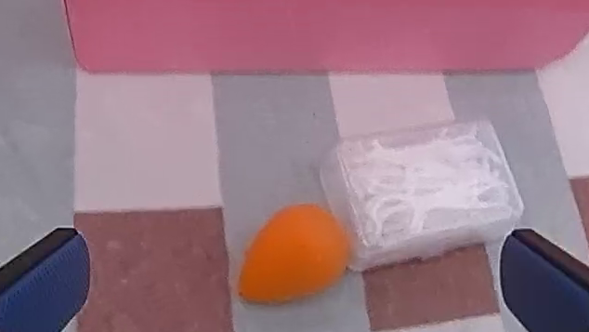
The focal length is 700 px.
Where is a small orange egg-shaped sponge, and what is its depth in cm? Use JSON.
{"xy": [294, 251], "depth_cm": 28.7}
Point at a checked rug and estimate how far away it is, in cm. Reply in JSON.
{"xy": [152, 302], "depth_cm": 29.5}
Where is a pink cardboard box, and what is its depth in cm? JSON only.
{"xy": [329, 19], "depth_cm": 32.6}
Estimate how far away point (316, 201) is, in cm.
33.6
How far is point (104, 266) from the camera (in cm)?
29.9
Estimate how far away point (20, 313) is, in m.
0.10
